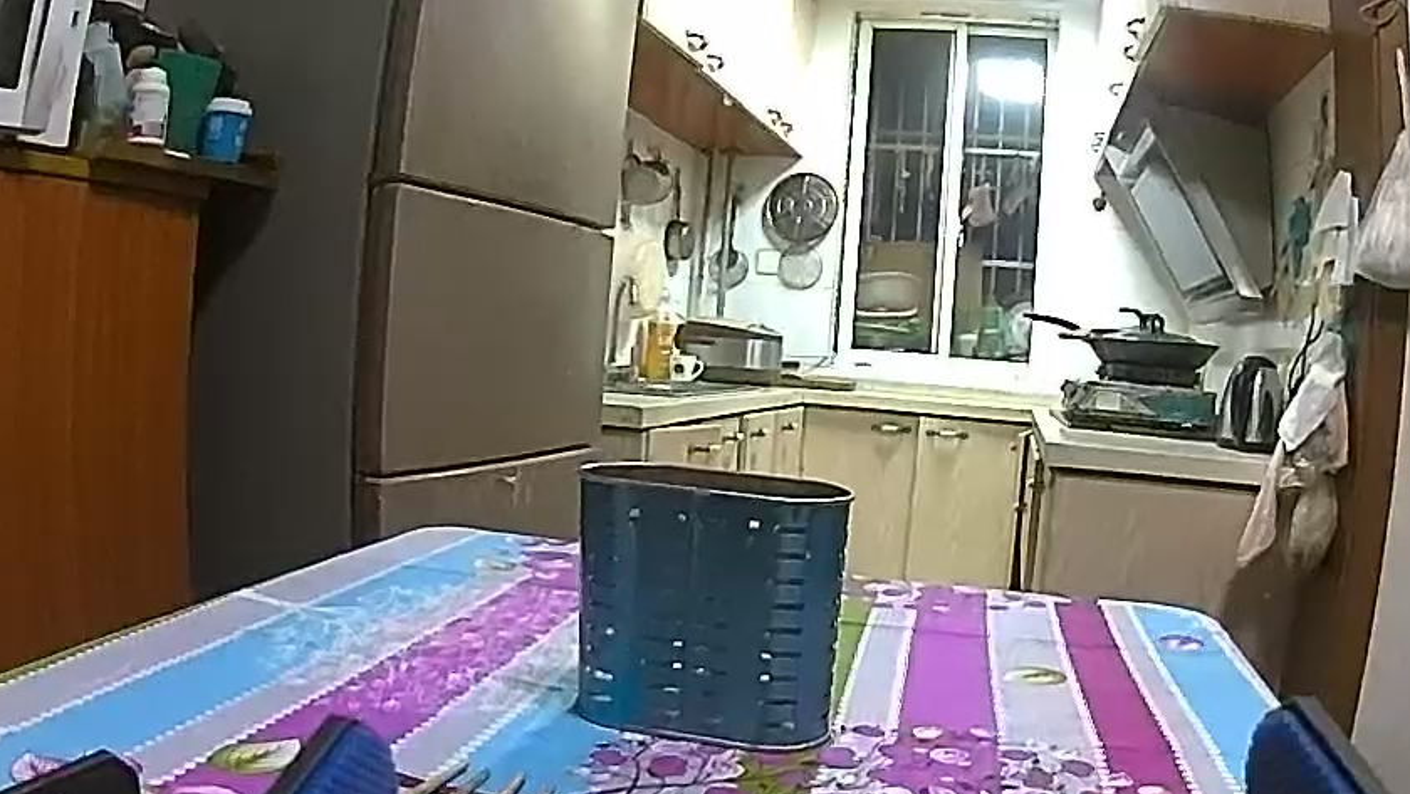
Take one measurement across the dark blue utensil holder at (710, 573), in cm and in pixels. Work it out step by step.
Real span ~ 14.0 cm
Edge pixels: (582, 595), (838, 617)
Span in pixels = sqrt((838 - 582)**2 + (617 - 595)**2) = 257 px
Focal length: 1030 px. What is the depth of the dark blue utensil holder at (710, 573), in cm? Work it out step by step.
Depth = focal length * real span / span in pixels = 1030 * 14.0 / 257 = 56.1 cm
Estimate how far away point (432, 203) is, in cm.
115.3
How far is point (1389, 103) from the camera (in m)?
1.476
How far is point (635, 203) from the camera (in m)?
3.201
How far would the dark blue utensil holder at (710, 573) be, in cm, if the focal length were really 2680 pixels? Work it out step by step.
Depth = focal length * real span / span in pixels = 2680 * 14.0 / 257 = 146.0 cm
